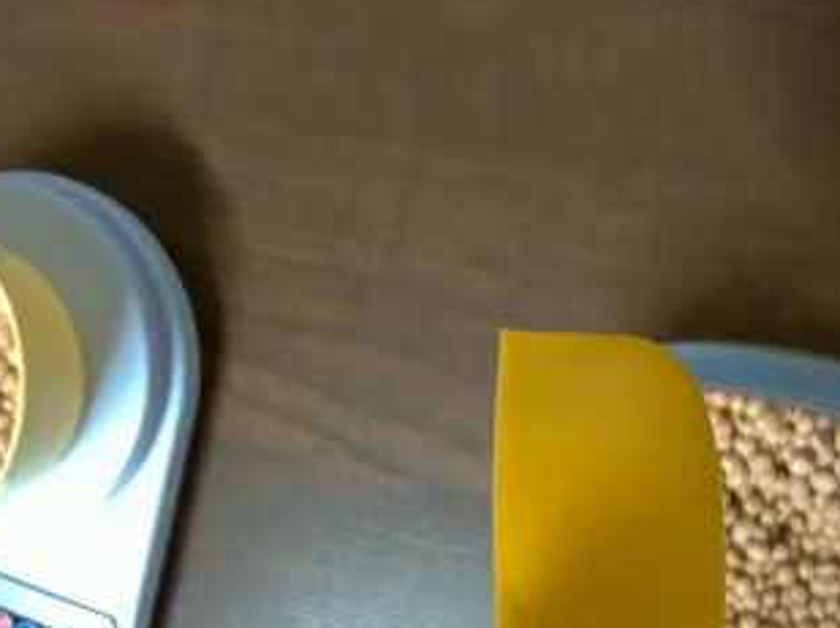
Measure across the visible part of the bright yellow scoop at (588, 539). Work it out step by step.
Real size ≈ 3.1 cm
Edges: (496, 539), (721, 539)
Size in pixels = 721 − 496 = 225 px
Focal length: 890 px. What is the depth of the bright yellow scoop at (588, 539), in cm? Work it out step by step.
Distance = focal length × real size / size in pixels = 890 × 3.1 / 225 = 12.3 cm
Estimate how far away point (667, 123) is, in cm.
31.4
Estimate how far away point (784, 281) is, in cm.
30.7
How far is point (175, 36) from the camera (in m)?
0.357
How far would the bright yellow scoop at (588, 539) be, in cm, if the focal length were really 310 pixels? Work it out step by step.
Distance = focal length × real size / size in pixels = 310 × 3.1 / 225 = 4.3 cm
